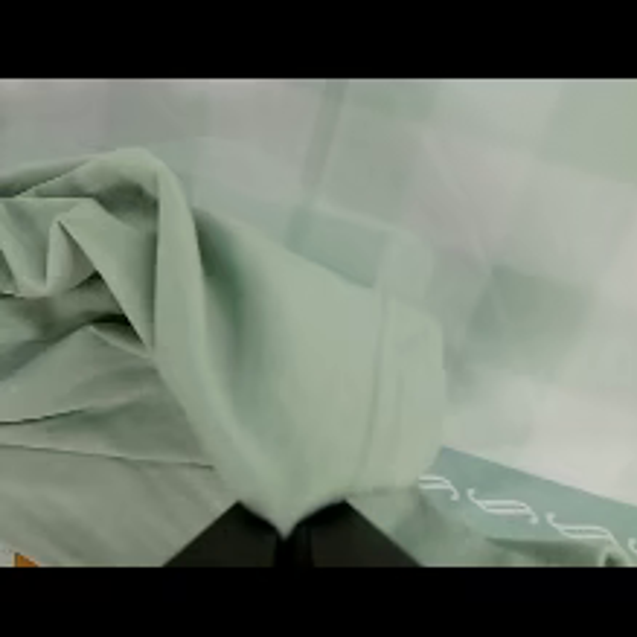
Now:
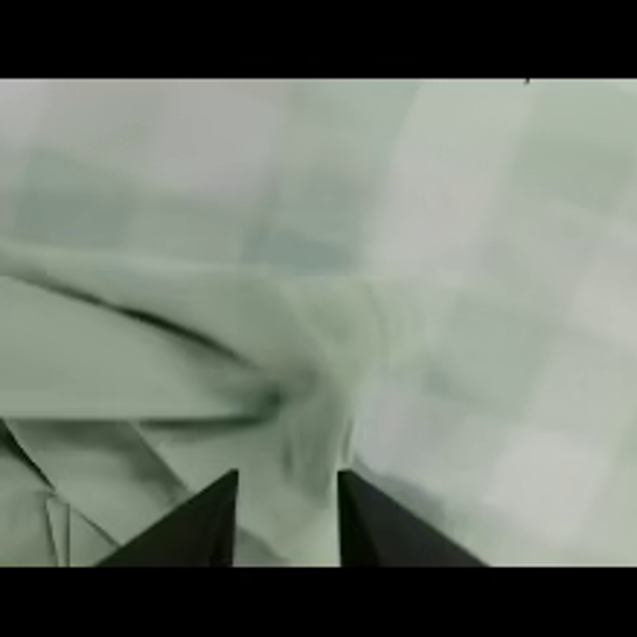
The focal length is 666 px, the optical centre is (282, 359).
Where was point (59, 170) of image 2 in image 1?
out of view
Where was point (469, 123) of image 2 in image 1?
out of view
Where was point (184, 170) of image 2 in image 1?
out of view
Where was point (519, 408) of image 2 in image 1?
out of view
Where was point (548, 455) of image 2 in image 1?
out of view
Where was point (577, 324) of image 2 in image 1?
out of view
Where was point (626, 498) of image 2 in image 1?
out of view
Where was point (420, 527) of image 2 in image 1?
on the gripper
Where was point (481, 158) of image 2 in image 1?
out of view
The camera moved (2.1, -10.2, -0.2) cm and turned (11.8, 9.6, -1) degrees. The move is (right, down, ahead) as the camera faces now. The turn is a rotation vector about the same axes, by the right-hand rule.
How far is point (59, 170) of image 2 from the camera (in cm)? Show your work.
Match in image 1: out of view, so can't triangulate
Estimated depth ≈ 23.8 cm
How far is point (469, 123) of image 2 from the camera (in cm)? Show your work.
Match in image 1: out of view, so can't triangulate
Estimated depth ≈ 24.3 cm
